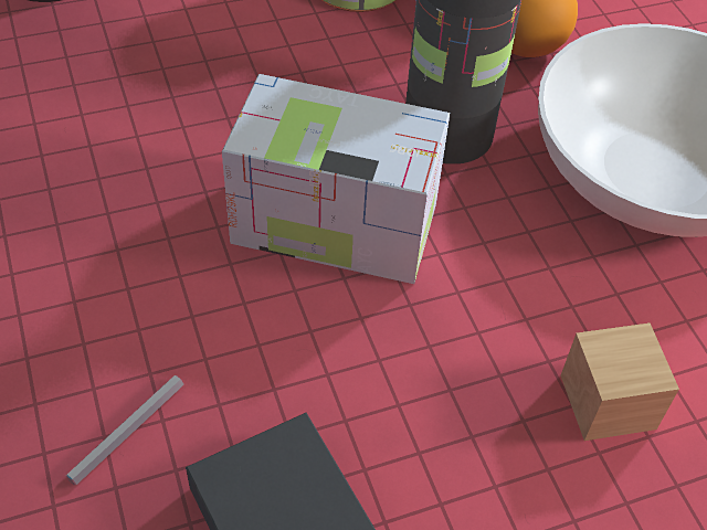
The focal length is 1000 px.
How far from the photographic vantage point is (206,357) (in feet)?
1.781

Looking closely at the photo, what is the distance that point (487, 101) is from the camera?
1.984 ft

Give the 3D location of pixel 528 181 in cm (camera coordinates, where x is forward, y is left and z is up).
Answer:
(63.4, -11.1, 5.3)

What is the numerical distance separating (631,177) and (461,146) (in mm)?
111

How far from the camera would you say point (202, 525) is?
483 mm

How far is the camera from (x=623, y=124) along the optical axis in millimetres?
663

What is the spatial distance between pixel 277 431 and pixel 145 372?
0.090m

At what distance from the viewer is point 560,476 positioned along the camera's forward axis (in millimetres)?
506

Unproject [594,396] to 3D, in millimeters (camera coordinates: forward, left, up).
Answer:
(496, -120, -66)

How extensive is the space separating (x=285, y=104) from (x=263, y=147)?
35 mm

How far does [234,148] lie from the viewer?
53.2 centimetres

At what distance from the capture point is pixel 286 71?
690 mm

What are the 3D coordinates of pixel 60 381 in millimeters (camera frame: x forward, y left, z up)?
(530, 153, -61)

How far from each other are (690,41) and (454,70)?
0.184 meters

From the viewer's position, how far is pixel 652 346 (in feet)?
1.667

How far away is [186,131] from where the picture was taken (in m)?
0.649

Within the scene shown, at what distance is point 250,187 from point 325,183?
45 mm

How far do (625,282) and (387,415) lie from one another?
0.558 ft
